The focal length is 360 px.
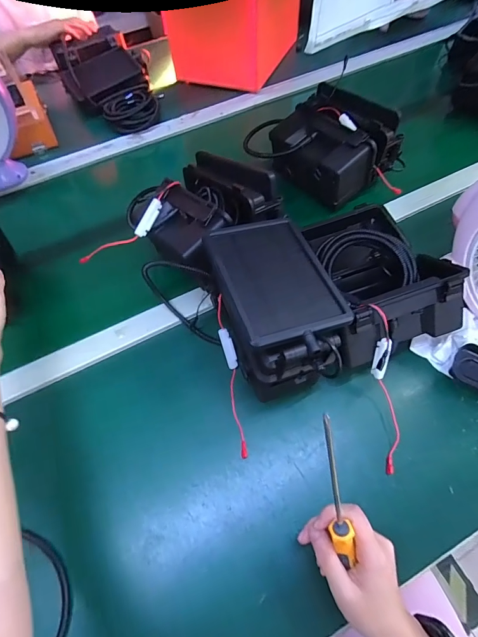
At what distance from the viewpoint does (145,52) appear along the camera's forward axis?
2.729ft

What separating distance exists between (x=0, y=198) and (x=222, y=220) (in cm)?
53.1

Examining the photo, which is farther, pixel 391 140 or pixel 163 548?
pixel 391 140

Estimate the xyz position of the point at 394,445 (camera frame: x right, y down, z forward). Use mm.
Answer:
(187, 153, 433)

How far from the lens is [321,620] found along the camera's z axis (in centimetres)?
35.2

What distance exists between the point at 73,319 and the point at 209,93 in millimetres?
639

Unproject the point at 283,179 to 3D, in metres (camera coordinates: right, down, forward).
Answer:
(0.083, -0.260, 0.673)

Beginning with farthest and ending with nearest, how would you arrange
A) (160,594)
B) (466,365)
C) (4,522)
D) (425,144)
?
(425,144) > (466,365) > (160,594) > (4,522)

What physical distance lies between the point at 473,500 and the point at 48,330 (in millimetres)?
686

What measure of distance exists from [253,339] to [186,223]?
0.214 metres

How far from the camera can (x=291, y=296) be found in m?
0.393

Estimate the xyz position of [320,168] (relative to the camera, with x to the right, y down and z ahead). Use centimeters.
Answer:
(13.3, -24.6, 58.7)

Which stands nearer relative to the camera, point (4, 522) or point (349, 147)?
point (4, 522)

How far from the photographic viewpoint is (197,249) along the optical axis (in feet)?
1.465

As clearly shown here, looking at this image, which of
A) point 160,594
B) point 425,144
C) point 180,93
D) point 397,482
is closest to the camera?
point 160,594

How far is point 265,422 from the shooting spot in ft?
1.540

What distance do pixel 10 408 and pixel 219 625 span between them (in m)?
0.349

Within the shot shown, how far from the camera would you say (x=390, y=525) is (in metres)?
0.404

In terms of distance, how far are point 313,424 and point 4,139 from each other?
71.2 centimetres

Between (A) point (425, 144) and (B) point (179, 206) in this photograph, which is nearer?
(B) point (179, 206)

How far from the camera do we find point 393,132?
577 mm

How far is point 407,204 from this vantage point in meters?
0.677

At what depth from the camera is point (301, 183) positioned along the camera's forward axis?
0.645 meters
